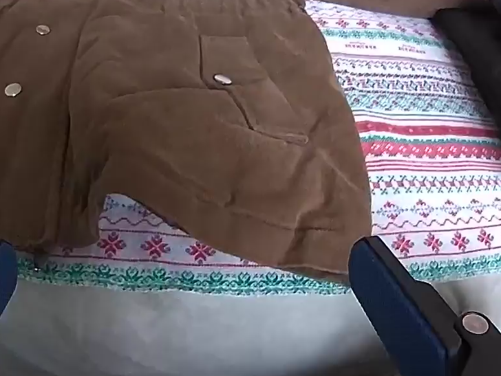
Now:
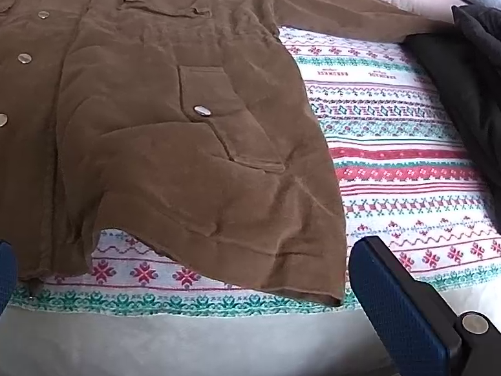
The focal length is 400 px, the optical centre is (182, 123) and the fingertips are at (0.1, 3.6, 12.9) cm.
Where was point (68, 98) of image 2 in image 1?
[82, 65]
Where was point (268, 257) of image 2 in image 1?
[286, 231]
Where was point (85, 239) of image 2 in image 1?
[90, 207]
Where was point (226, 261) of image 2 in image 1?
[240, 234]
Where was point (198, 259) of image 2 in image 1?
[208, 230]
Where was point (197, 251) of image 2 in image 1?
[208, 221]
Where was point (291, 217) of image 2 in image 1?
[313, 190]
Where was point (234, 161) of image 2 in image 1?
[253, 130]
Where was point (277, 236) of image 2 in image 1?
[297, 209]
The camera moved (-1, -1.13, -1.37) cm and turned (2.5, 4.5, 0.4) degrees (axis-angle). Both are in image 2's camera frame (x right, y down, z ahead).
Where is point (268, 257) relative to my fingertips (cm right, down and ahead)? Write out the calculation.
In image 1: (286, 231)
Lens distortion: small
Without the rotation = (286, 231) rotated by (-2.5, -4.5, -0.4) degrees = (255, 247)
Disparity in x = 255 − 268 = -13 px
Pixels from centre = 255 − 182 = 73 px
Depth = (focal length × move right − pixels from centre × move ahead) / disparity = (400 × (-1) − 73 × (-1.37)) / (-13) = (-400 − (-100.01)) / (-13) = -299.99 / (-13) = 23.1 cm
Right of the camera ≈ 5.3 cm
Down from the camera ≈ 8.2 cm
From the fingertips = (right, down, depth) − fingertips = (5.3, 8.2, 23.1) − (0.1, 3.6, 12.9) = (5.2, 4.6, 10.2) cm
Between the fingers? no
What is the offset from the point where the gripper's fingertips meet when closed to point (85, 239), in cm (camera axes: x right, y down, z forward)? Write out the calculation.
In image 1: (90, 207)
Lens distortion: too large to triangulate
Depth by eye ≈ 22.5 cm
Right of the camera ≈ -5.8 cm
Down from the camera ≈ 6.9 cm
From the fingertips = (right, down, depth) − fingertips = (-5.8, 6.9, 22.5) − (0.1, 3.6, 12.9) = (-5.9, 3.3, 9.6) cm
Between the fingers? no
